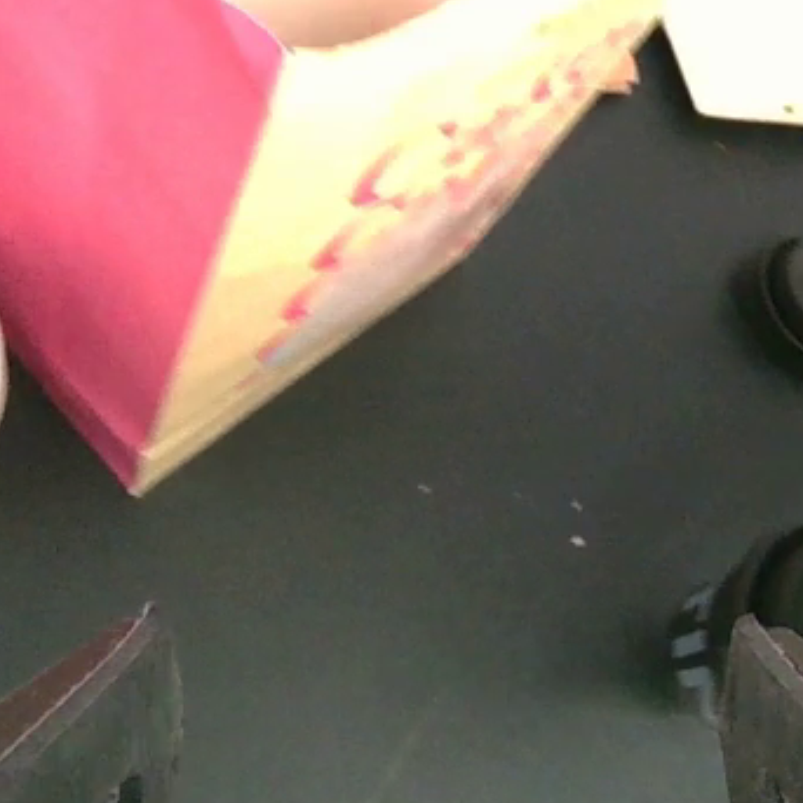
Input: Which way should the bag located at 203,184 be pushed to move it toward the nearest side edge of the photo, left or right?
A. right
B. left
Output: B
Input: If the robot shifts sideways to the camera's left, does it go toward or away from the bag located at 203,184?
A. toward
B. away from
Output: A
